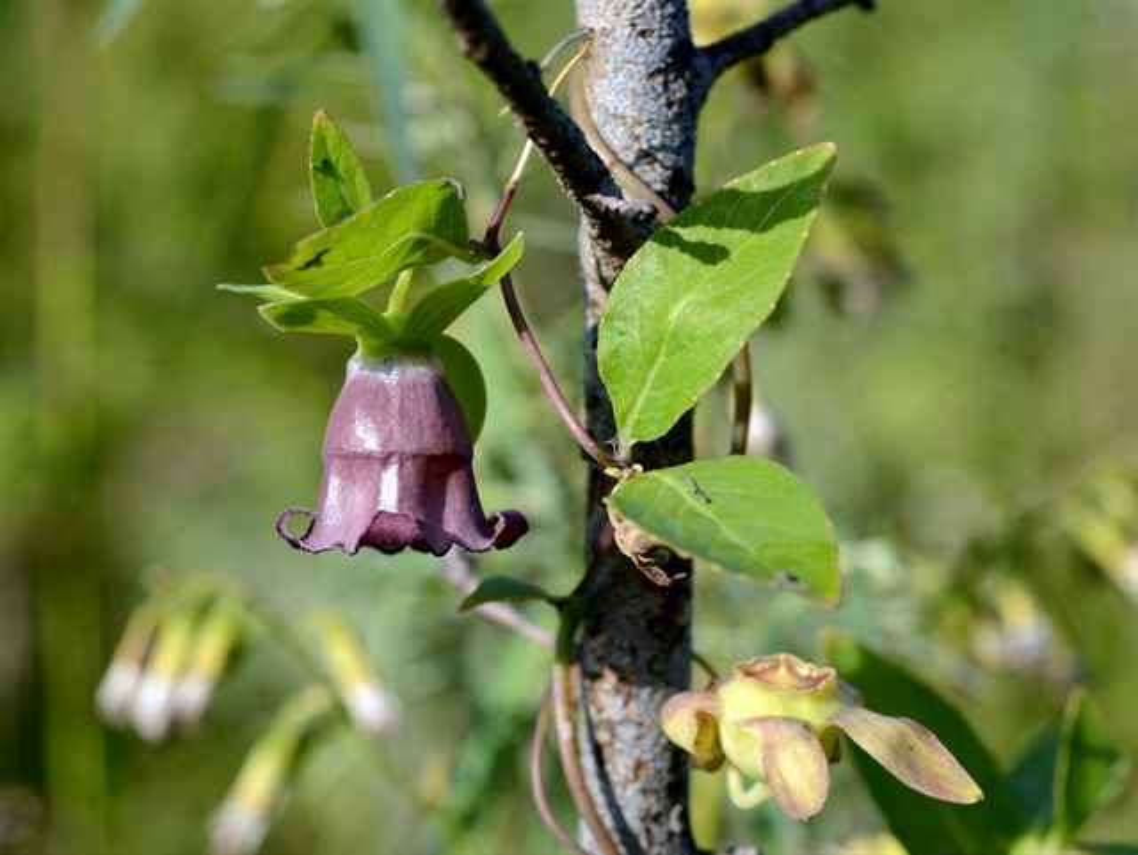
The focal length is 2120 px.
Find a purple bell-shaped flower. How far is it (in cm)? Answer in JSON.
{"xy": [399, 468], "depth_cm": 27.0}
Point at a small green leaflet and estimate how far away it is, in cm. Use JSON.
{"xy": [705, 292], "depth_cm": 26.1}
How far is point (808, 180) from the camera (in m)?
0.257
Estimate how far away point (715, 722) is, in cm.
28.4
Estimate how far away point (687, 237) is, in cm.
26.1
